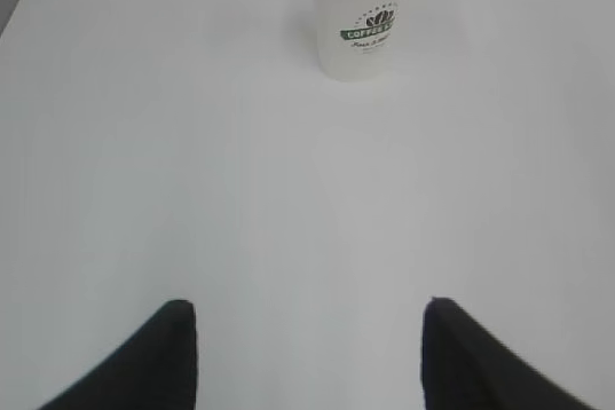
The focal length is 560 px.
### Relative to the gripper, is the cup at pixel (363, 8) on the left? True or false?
False.

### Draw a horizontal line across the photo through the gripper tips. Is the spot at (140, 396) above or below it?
Below.

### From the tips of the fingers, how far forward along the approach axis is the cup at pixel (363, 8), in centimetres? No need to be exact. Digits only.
36

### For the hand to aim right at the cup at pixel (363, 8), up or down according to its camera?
up

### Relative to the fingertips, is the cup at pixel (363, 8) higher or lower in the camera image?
Higher.

